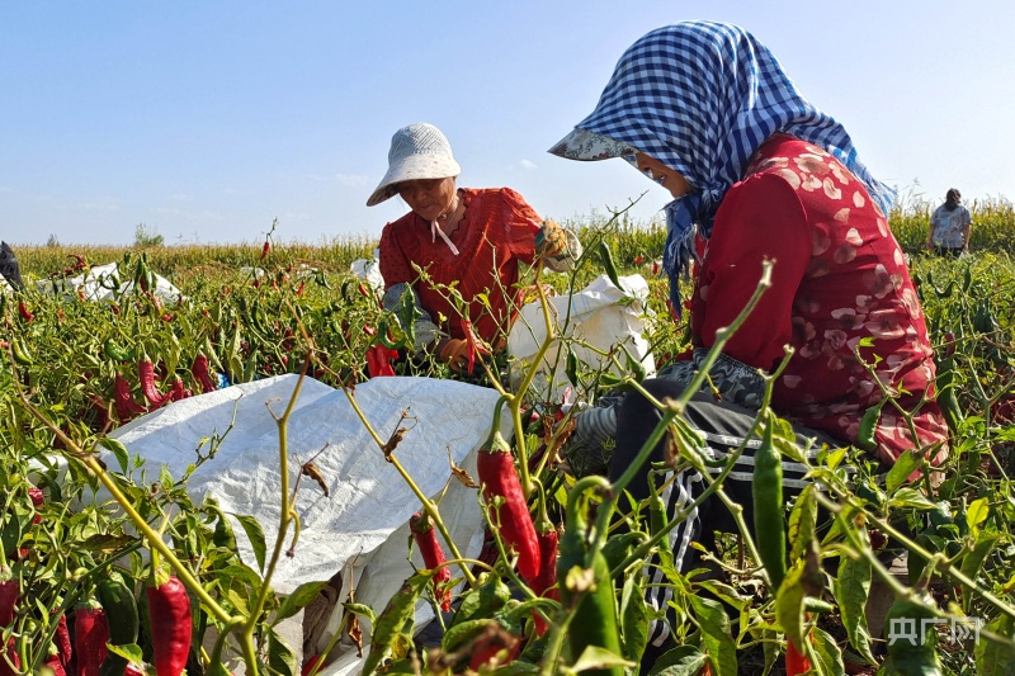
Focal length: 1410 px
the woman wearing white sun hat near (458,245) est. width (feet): 1.4
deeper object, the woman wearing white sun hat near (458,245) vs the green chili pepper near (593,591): woman wearing white sun hat
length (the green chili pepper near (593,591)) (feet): 0.5
